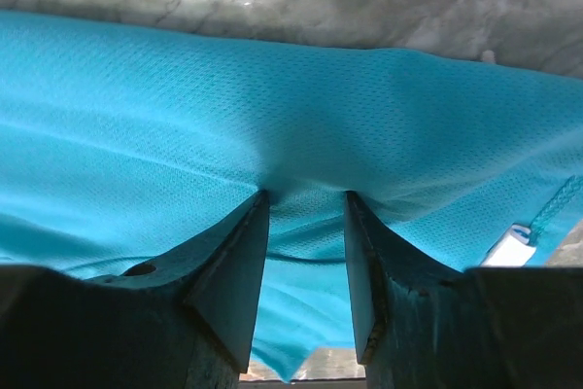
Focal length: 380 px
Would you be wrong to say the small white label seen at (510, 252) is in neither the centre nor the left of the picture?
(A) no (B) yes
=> (A) no
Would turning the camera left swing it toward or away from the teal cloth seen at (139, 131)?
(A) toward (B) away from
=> (A) toward
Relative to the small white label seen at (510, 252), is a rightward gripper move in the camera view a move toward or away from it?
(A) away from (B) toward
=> (B) toward
